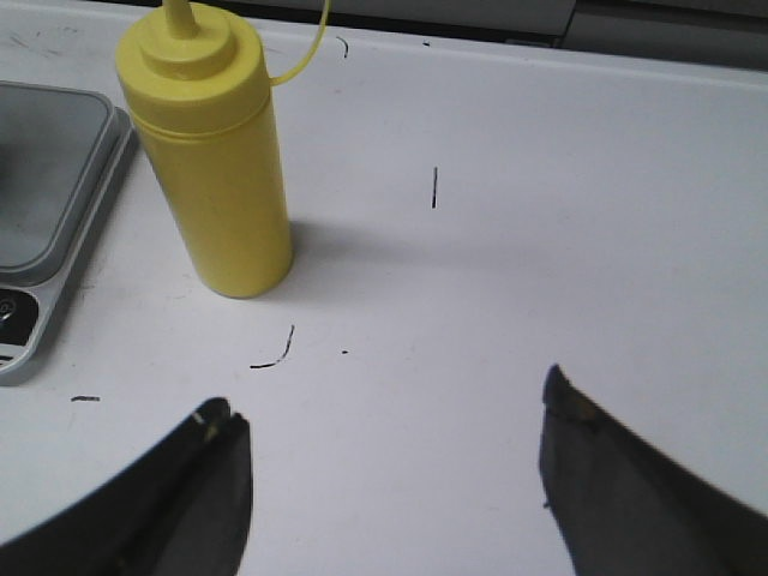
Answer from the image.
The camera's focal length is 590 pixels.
<question>Operator check: the scale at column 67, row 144 left or right of TCP?</question>
<answer>Left</answer>
<question>Teleop check: in the wrist view, should I jog up or down to line up with the scale, and how far, in mm?</question>
<answer>Up by 15 mm</answer>
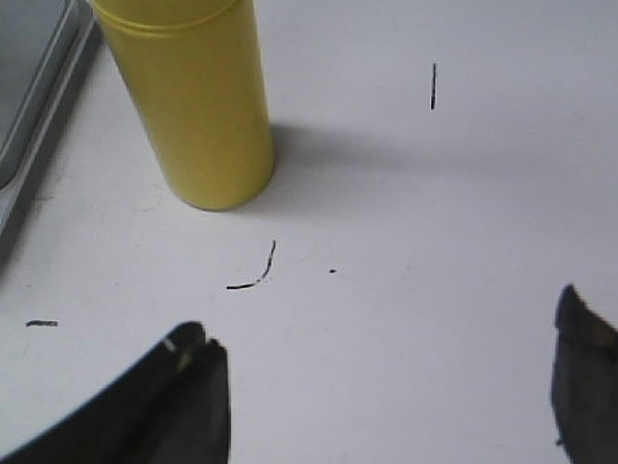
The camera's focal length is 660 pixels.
<question>Operator check: the scale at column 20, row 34 left or right of TCP?</question>
<answer>Left</answer>
<question>Teleop check: in the wrist view, should I jog up or down to line up with the scale, and how far, in mm?</question>
<answer>Up by 17 mm</answer>
